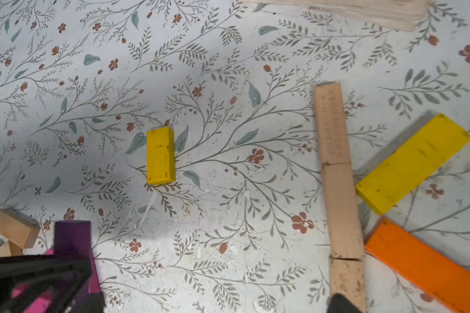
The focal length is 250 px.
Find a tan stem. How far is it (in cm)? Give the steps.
Pixel: (337, 194)
Endpoints: (324, 200), (357, 197)
Size in the image = √((357 − 324)² + (200 − 197)²) = 33 px
Real size ≈ 2.7 cm
Depth = focal length × real size / size in the image = 250 × 2.7 / 33 = 20.5 cm
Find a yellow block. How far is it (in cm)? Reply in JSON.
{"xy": [414, 162], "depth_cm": 21.0}
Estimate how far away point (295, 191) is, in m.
0.25
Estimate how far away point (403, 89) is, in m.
0.24
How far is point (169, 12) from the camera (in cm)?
35.3
